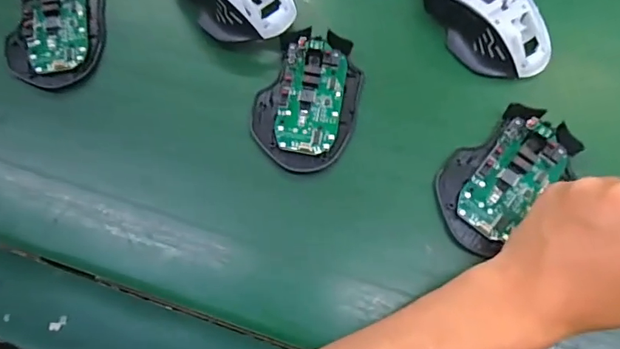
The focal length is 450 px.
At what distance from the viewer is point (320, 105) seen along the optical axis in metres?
0.337

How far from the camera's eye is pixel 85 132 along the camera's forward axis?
326 mm

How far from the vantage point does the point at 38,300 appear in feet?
0.906

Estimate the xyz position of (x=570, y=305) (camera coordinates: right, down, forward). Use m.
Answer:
(0.131, 0.066, 0.239)

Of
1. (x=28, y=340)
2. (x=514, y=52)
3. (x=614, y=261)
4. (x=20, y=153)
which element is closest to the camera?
(x=614, y=261)

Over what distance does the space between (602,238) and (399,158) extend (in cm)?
13.2

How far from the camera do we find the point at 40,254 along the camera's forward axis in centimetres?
29.3

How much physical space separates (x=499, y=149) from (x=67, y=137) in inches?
12.23

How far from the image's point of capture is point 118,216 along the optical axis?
301mm

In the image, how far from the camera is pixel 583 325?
24.1 centimetres

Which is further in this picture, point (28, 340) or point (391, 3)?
point (391, 3)

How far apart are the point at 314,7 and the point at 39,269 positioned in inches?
11.11

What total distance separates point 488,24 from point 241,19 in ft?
0.609

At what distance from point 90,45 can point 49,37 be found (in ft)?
0.102

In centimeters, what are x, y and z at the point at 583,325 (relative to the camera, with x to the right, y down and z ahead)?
(13.8, 7.6, 24.1)

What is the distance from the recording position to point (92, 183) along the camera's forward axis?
12.14 inches

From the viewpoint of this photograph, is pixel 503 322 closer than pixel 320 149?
Yes

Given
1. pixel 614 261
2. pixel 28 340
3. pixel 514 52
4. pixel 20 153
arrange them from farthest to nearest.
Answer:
pixel 514 52, pixel 20 153, pixel 28 340, pixel 614 261

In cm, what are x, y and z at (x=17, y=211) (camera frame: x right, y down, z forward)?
(-19.9, 2.5, 30.0)

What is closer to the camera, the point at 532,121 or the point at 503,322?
the point at 503,322

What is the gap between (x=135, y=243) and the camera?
294mm

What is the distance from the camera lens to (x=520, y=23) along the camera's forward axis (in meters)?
0.352

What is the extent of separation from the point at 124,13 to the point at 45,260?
0.208 m
